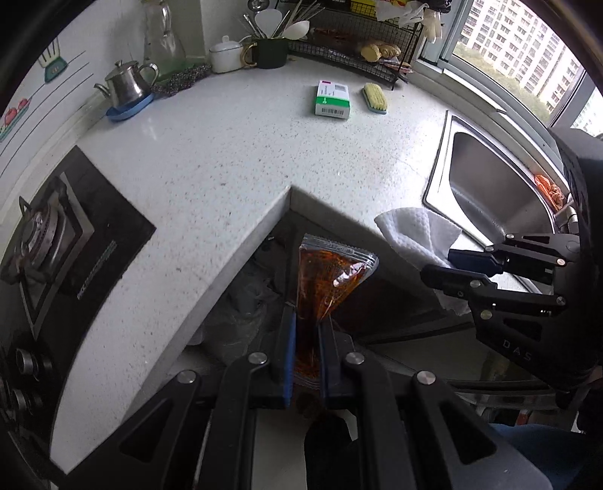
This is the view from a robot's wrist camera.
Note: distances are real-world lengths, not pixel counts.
<question>If I drew a straight line from the point at (372, 242) to the point at (204, 383), how long would it be?</question>
<answer>The distance is about 23.5cm.</answer>
<question>Given 200cm, is the point at (387, 356) nearer the camera than that?</question>
<answer>yep</answer>
<question>What distance separates the point at (440, 235) from the camera?</question>
<answer>That's 16.2cm.</answer>
<question>what is distance of the point at (372, 242) to the camera</question>
<answer>Looks like 26.3cm.</answer>
<question>Please tell me the depth of the point at (256, 73) as seen from the camera.</question>
<answer>It's roughly 40.2cm from the lens.</answer>
<question>The point at (279, 105) — depth?</question>
<answer>34.1cm, roughly.</answer>
